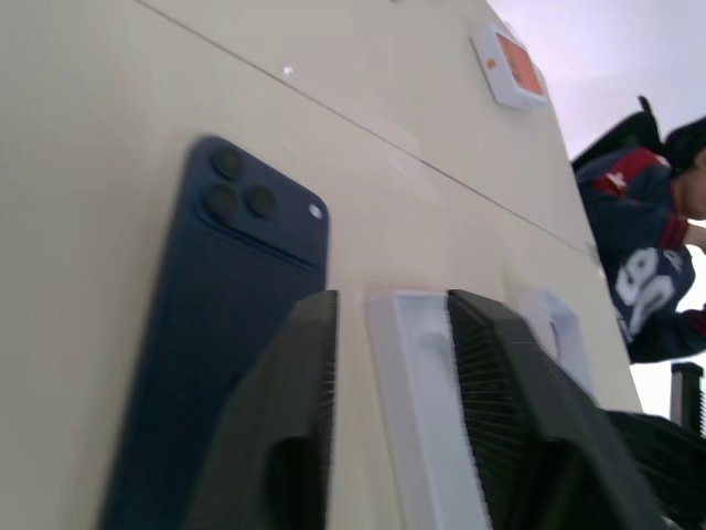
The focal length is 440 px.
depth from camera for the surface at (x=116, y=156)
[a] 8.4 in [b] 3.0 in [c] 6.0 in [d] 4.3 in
c
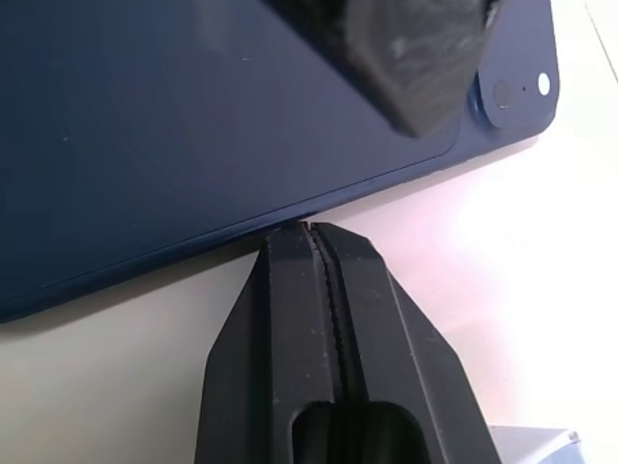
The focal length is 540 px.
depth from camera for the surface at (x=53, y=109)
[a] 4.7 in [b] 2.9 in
b
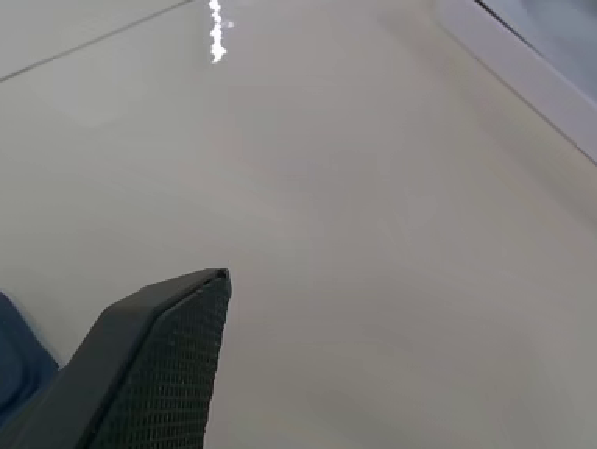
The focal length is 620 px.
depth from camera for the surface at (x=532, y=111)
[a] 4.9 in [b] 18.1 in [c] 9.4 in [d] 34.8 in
c
